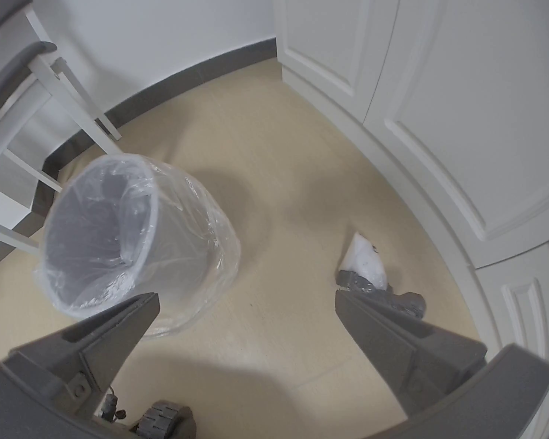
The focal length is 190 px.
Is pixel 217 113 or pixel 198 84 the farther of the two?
pixel 198 84

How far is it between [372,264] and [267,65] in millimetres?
861

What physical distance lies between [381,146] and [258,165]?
30.8 centimetres

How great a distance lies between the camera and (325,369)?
1.052 ft

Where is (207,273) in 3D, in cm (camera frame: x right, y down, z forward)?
(-7.9, 6.7, 22.1)

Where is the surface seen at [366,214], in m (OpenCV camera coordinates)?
(0.214, -0.009, 0.432)

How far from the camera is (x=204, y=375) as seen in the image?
31.3 cm

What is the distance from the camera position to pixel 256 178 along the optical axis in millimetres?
472

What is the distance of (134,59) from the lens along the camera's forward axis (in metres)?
0.422

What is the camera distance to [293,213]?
0.438m

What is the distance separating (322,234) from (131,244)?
14.51 inches

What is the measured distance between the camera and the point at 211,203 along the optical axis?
243 mm

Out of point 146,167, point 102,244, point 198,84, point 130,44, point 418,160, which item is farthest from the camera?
point 198,84

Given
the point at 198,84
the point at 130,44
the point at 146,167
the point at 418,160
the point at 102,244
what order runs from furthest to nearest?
1. the point at 198,84
2. the point at 130,44
3. the point at 418,160
4. the point at 102,244
5. the point at 146,167

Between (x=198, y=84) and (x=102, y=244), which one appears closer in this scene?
(x=102, y=244)

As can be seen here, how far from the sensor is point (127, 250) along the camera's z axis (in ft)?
0.815

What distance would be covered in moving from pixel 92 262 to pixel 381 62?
618mm

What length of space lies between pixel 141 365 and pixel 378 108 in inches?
29.84

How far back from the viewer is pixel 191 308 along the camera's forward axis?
0.208 meters

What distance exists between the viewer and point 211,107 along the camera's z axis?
589 mm

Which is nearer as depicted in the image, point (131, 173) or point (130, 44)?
point (131, 173)

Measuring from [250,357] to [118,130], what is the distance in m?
0.909

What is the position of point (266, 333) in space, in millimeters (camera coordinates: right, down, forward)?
(-9, 221, 348)
